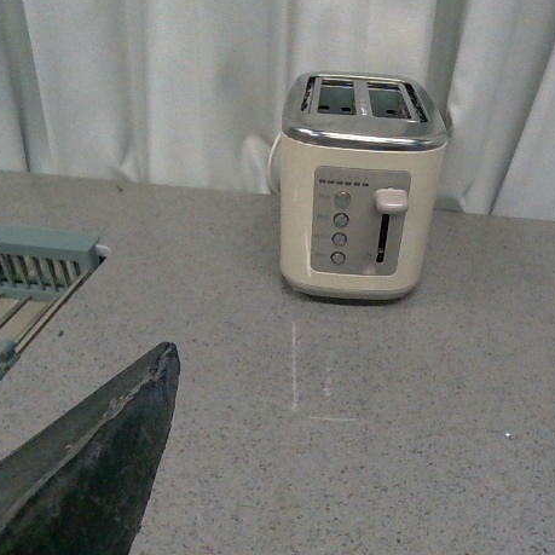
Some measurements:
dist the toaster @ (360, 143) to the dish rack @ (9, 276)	19.3 in
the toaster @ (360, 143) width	5.7 in
